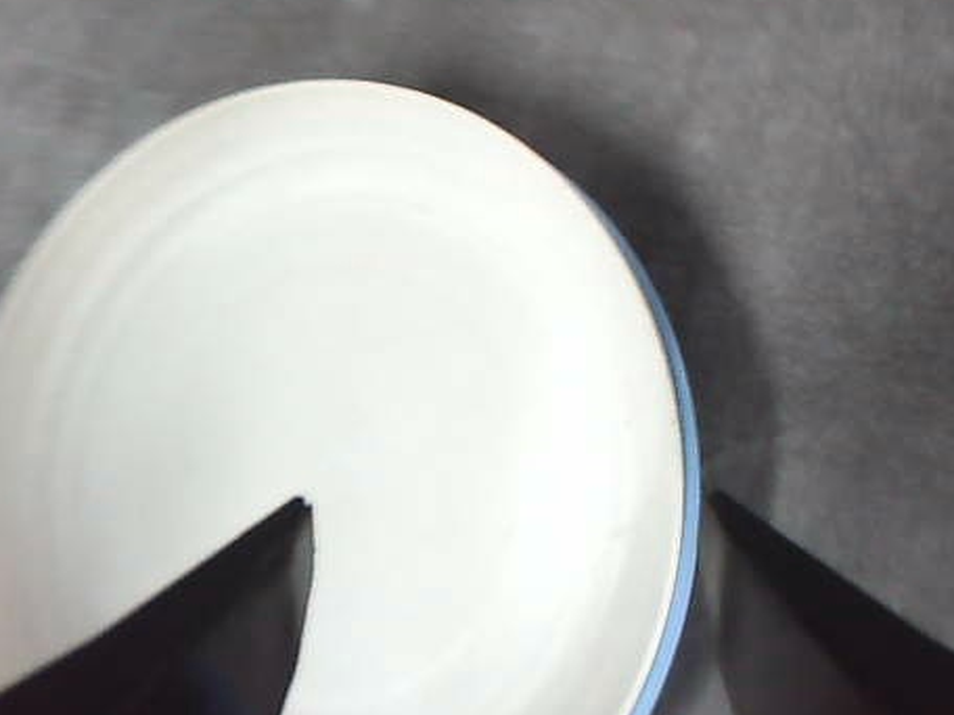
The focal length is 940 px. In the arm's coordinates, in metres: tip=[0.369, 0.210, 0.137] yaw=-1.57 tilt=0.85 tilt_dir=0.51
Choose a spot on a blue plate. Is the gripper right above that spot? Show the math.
Blue plate: pixel (678, 431)
Going straight down, the gripper lands at: (731, 576)
Gap right in the picture: about -0.001 m
Gap up in the picture: about 0.027 m
Picture right, in the arm's axes = (cos(yaw), sin(yaw)) = (cos(-1.57), sin(-1.57)) = (0.001, -1.000)
Picture up, in the arm's axes = (-sin(yaw), cos(yaw)) = (1.000, 0.001)
Move = gap right * picture right + gap up * picture up = -0.001 * (0.001, -1.000) + 0.027 * (1.000, 0.001) = (0.027, 0.001) m
Goal = tip + move = (0.369, 0.210) + (0.027, 0.001) = (0.396, 0.211) m
Distance to move = sqrt(0.027^2 + 0.001^2) = 0.027 m
Lined up (within 0.02 m)? 0.027 >= 0.02, so no
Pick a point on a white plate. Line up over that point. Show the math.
White plate: pixel (342, 408)
Going straight down, the gripper lands at: (731, 576)
Gap right in the picture: about -0.100 m
Gap up in the picture: about 0.045 m
Picture right, in the arm's axes = (cos(yaw), sin(yaw)) = (cos(-1.57), sin(-1.57)) = (0.001, -1.000)
Picture up, in the arm's axes = (-sin(yaw), cos(yaw)) = (1.000, 0.001)
Move = gap right * picture right + gap up * picture up = -0.100 * (0.001, -1.000) + 0.045 * (1.000, 0.001) = (0.045, 0.100) m
Goal = tip + move = (0.369, 0.210) + (0.045, 0.100) = (0.414, 0.310) m
Distance to move = sqrt(0.045^2 + 0.100^2) = 0.110 m
Already lined up (within 0.02 m)? 0.110 >= 0.02, so no
